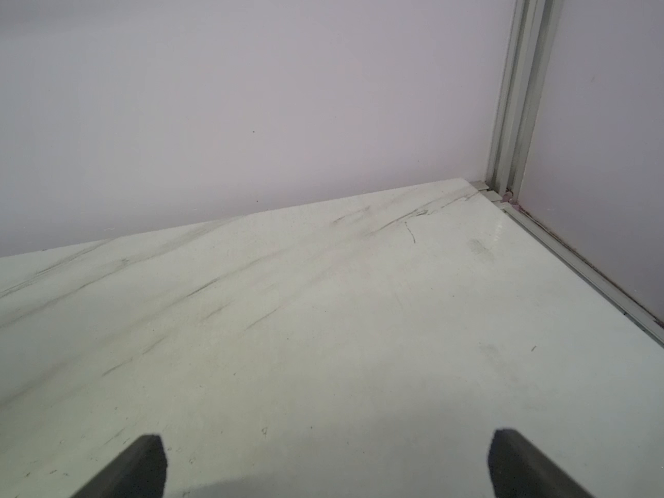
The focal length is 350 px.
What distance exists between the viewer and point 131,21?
1.054 feet

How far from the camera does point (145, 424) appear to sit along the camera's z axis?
0.21m

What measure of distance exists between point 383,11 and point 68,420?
421 mm

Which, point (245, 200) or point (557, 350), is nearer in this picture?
point (557, 350)

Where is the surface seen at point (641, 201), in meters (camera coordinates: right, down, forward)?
(0.260, -0.037, 0.300)

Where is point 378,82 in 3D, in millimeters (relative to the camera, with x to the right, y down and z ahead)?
(51, -173, 393)

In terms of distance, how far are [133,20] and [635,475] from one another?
1.563 feet

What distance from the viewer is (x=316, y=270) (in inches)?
12.57

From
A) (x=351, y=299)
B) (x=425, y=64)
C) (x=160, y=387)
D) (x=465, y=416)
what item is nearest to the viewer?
(x=465, y=416)

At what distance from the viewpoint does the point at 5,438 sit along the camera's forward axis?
0.676 ft

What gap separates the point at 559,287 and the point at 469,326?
3.51 inches

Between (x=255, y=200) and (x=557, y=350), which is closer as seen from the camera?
(x=557, y=350)

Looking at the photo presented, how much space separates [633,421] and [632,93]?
0.813 feet

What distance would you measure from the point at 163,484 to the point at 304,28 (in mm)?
374

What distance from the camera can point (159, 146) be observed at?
37.8 cm

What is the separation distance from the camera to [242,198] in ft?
1.40

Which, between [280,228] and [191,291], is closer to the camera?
[191,291]

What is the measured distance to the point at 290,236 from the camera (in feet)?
1.21

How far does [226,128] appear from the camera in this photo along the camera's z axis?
1.256 feet

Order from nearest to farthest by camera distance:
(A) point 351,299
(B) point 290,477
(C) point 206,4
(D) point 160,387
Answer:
(B) point 290,477, (D) point 160,387, (A) point 351,299, (C) point 206,4

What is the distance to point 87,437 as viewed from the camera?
0.20 metres

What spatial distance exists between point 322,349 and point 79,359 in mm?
180

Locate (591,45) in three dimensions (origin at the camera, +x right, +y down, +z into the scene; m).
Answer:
(0.238, -0.175, 0.328)
